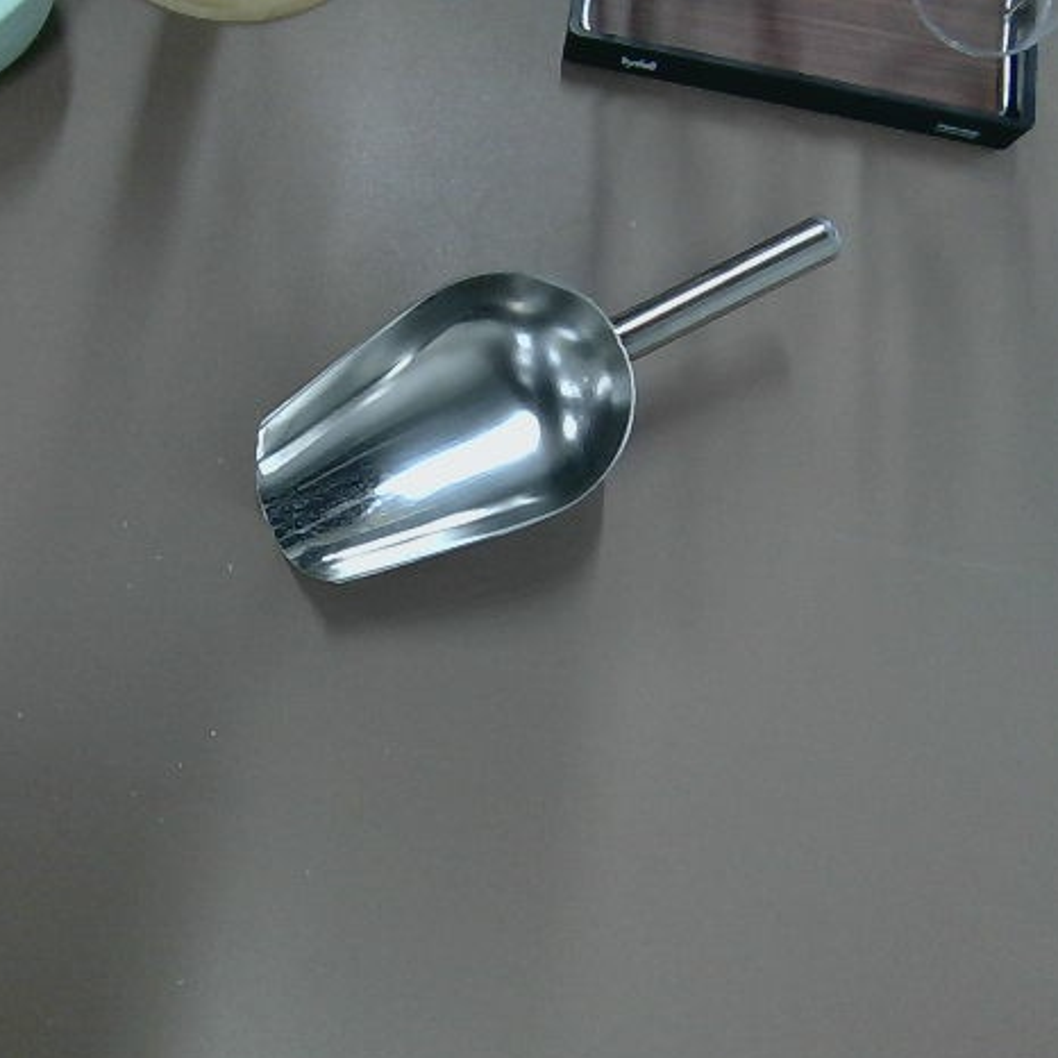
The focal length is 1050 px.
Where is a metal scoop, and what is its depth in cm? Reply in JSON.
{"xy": [464, 427], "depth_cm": 39.7}
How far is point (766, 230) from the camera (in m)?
0.455
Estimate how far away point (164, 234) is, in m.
0.430
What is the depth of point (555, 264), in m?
0.443
